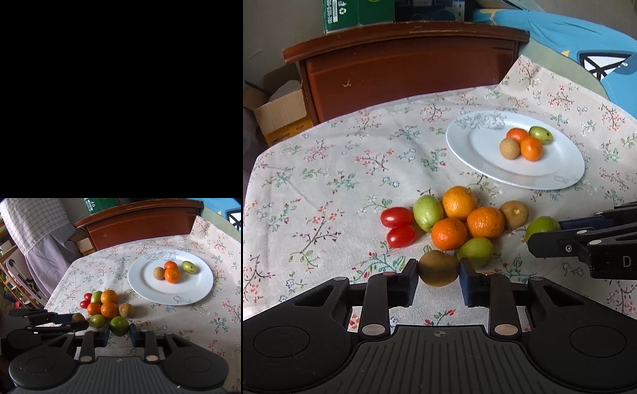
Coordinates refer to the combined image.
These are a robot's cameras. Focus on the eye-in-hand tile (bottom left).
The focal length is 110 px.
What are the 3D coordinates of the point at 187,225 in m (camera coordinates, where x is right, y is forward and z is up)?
(0.254, 0.292, 0.276)

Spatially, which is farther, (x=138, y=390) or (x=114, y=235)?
(x=114, y=235)

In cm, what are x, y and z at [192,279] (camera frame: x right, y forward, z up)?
(15.8, 20.4, 4.2)

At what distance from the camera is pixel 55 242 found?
1.580 ft

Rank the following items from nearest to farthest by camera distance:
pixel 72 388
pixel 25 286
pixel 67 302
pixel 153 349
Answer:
pixel 72 388
pixel 153 349
pixel 67 302
pixel 25 286

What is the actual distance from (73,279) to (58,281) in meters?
0.326

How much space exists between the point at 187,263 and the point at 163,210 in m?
0.234

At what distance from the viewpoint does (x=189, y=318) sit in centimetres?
16.0

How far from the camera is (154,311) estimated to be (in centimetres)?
19.3

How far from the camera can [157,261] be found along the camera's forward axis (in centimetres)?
28.3

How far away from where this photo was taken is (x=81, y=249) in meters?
0.570

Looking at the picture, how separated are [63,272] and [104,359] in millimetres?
652

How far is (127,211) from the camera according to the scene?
292 mm

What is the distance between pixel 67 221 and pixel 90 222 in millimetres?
369

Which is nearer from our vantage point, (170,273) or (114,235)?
(170,273)

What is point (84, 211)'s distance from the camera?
609mm

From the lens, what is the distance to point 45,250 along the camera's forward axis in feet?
1.583
